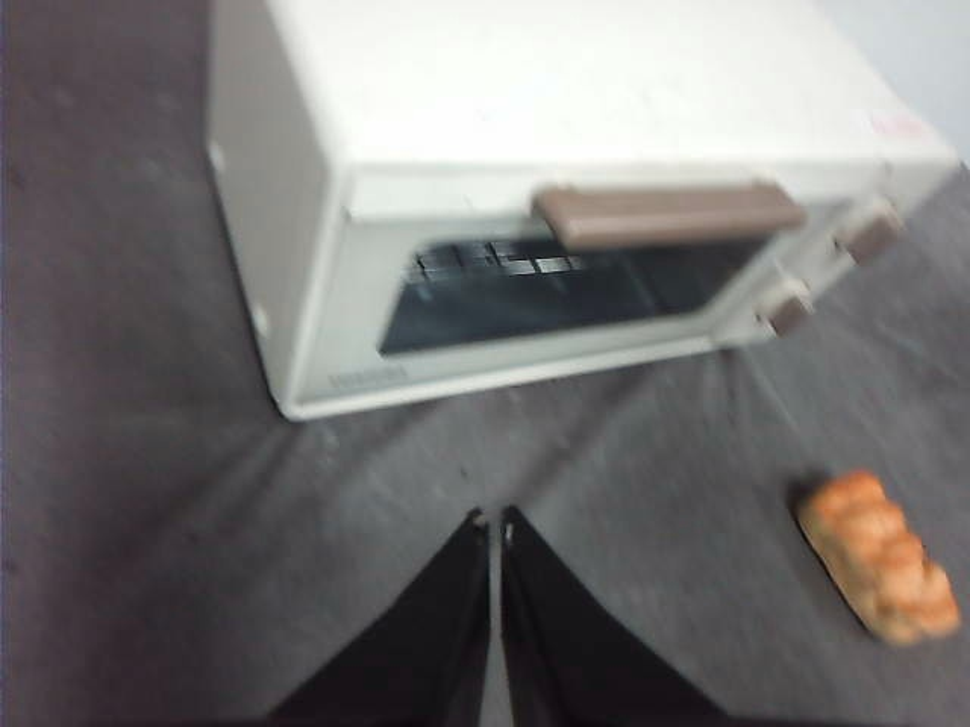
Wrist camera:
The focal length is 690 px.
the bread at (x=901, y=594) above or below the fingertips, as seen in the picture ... Below.
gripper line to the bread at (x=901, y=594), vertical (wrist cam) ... Down 7.6 inches.
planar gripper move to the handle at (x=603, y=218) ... Right 1.6 inches, then up 1.2 inches.
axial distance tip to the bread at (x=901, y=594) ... 8.4 inches.
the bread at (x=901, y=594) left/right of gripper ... Right.
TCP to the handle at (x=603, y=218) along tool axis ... 6.0 inches.
